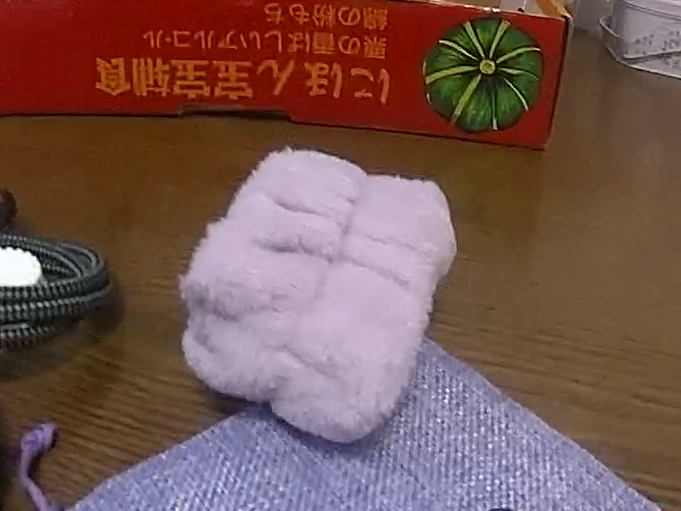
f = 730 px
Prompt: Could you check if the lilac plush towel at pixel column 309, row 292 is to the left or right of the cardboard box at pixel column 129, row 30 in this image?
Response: right

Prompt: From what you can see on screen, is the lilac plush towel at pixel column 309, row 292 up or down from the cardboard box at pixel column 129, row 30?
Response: down

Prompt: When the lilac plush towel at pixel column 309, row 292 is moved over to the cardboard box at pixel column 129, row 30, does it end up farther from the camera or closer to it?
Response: farther

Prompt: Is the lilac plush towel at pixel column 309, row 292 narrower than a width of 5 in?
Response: yes

